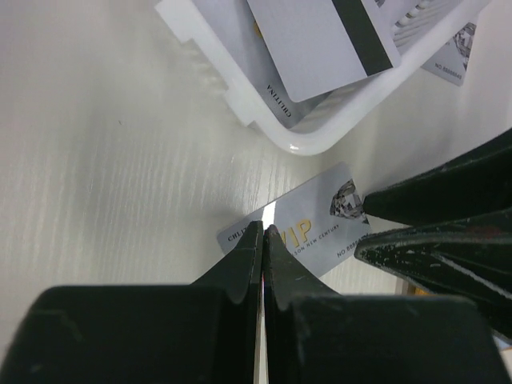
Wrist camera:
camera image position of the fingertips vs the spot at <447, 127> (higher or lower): lower
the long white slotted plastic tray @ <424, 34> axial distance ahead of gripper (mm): 67
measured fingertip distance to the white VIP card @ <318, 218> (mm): 42
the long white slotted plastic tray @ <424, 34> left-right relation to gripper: right
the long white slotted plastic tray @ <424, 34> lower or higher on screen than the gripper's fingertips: higher
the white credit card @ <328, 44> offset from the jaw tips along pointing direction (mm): 54
